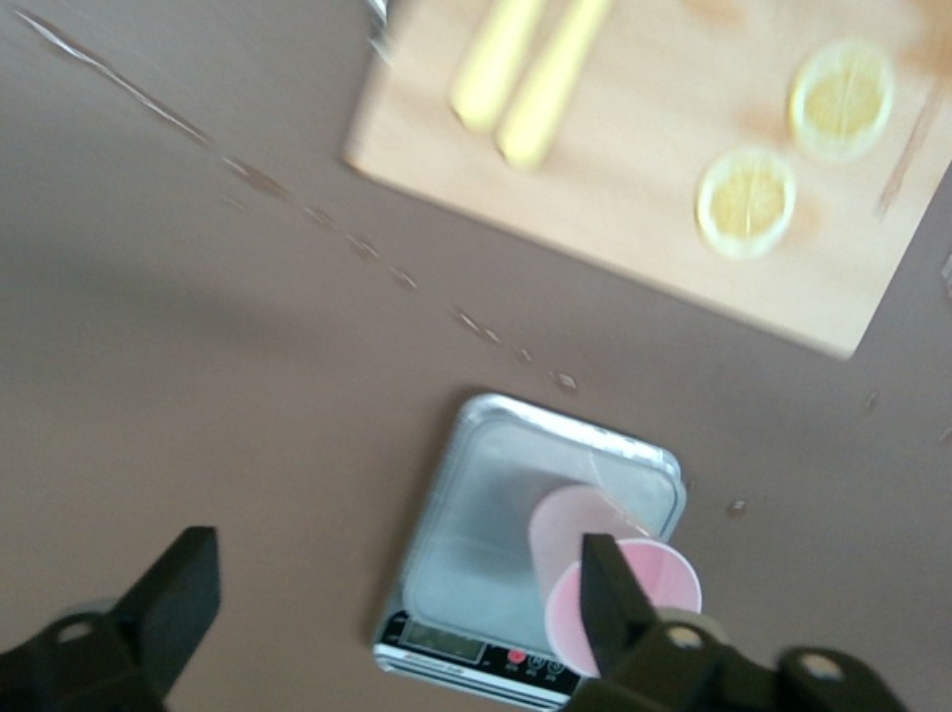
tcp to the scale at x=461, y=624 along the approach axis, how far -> 21.8 centimetres
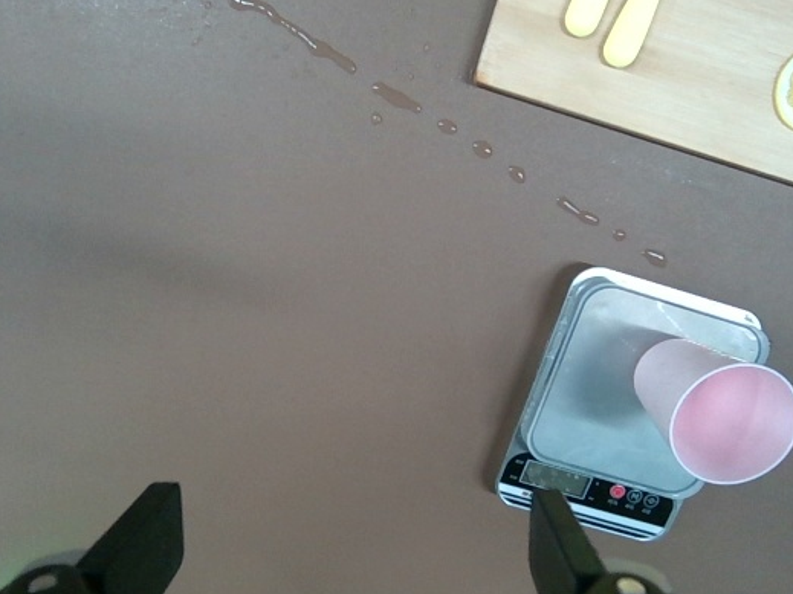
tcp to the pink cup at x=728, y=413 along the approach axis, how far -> 21.4 centimetres
